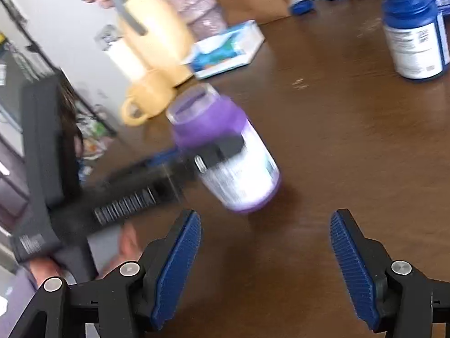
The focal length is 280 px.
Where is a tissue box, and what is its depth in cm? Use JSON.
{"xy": [218, 54], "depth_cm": 50.6}
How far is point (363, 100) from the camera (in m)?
0.287
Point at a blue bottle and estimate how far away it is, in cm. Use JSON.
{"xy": [415, 32], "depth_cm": 21.9}
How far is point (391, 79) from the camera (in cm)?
28.6
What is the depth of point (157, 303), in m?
0.062
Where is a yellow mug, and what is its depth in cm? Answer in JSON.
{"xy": [150, 95], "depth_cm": 56.5}
